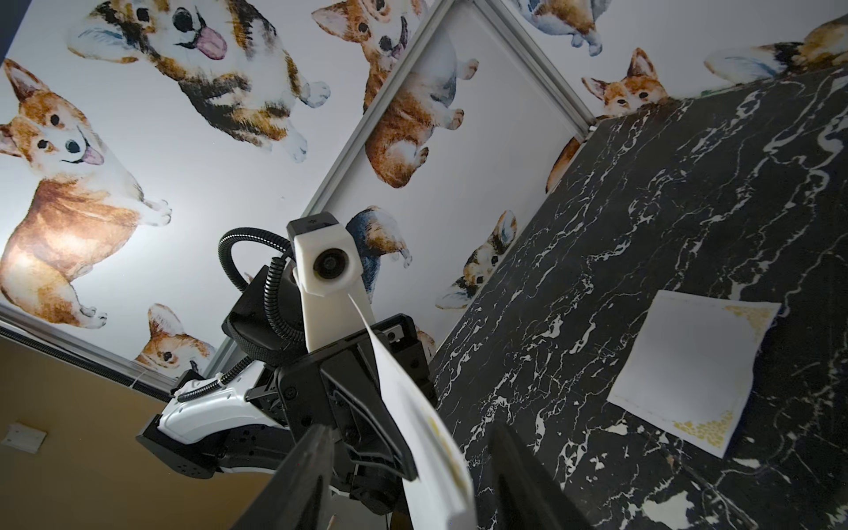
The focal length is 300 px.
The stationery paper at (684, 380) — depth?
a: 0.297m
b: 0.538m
a

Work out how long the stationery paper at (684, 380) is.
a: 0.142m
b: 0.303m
a

